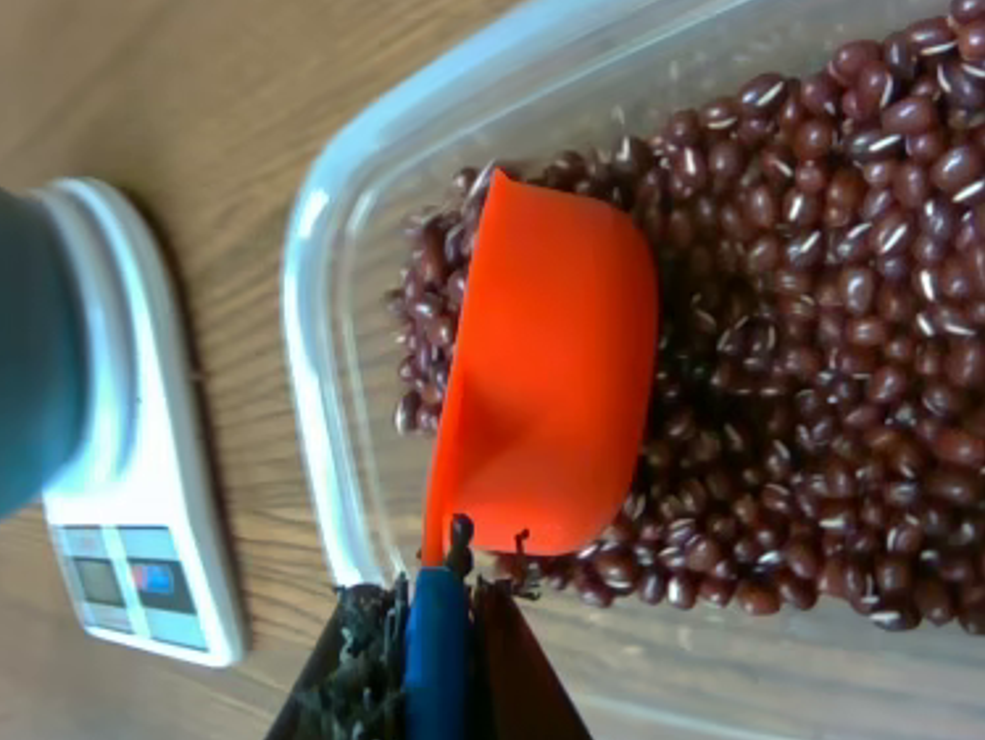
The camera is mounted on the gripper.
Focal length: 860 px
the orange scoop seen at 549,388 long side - 2.1 inches
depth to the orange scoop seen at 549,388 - 4.8 inches
